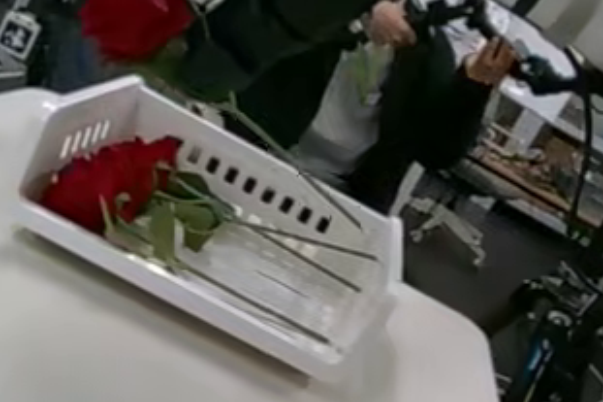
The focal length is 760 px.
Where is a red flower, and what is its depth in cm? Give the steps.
Position in the image: (126, 179)
Opposite edges: (101, 150), (129, 221)
Span in pixels = sqrt((129 - 101)^2 + (221 - 150)^2) = 76 px
True span: about 7.3 cm
Distance = focal length * true span / span in pixels = 760 * 7.3 / 76 = 73.0 cm
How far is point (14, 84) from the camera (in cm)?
218.9
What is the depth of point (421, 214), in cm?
429.0
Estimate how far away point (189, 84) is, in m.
0.610
